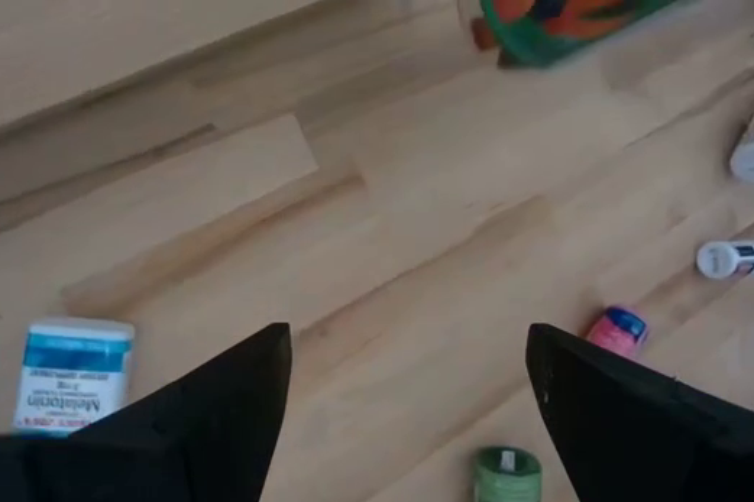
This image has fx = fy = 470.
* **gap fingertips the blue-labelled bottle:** 21.5 centimetres
